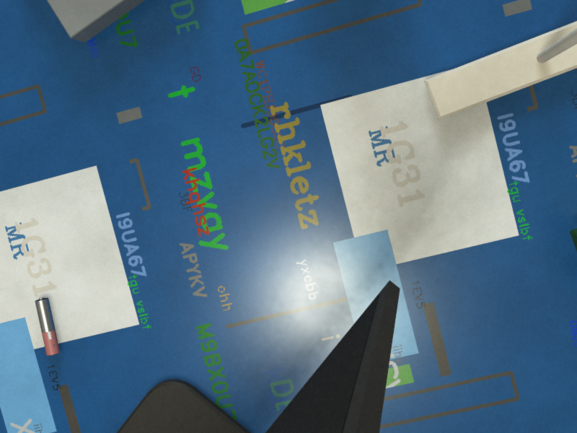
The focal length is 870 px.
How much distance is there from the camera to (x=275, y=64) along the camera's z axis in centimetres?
64.3

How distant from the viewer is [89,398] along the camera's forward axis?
690 mm

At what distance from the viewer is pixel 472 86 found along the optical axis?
61.1cm

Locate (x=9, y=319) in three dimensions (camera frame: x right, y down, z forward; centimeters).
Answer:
(-22.2, 8.2, 69.4)

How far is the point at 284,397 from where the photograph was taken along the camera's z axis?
2.184ft

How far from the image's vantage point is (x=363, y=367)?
0.35m

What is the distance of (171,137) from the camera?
0.66 meters

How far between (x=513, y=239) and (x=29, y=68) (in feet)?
1.27

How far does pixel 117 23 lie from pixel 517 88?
29.8cm

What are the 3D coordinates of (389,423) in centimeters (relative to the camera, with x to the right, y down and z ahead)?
(7.6, 15.5, 65.5)

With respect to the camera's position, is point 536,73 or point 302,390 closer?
point 302,390

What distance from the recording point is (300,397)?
49.8 cm

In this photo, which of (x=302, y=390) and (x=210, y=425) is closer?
(x=302, y=390)

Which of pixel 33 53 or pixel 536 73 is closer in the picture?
pixel 536 73

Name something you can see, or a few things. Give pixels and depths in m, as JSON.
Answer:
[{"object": "battery", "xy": [47, 326], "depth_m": 0.679}]

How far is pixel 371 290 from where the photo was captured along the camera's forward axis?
64.8 cm

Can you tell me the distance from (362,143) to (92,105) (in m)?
0.21

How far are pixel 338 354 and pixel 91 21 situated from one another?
1.035 ft
